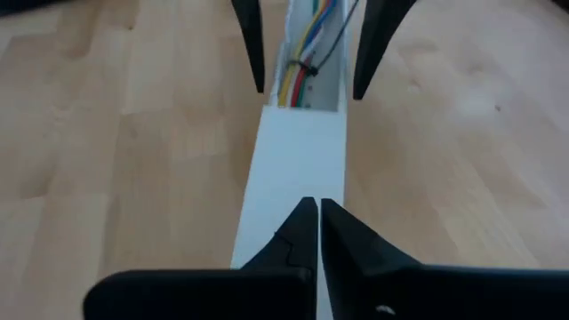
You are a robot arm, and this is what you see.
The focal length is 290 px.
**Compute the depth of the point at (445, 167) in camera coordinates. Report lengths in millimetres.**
About 209 mm.

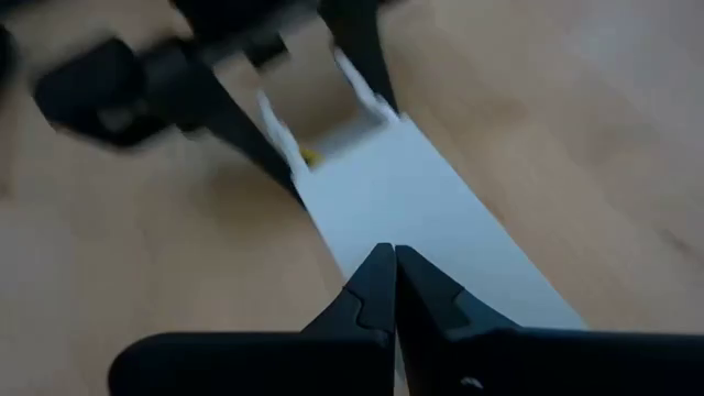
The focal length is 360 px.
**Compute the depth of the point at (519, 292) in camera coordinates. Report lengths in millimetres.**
About 90 mm.

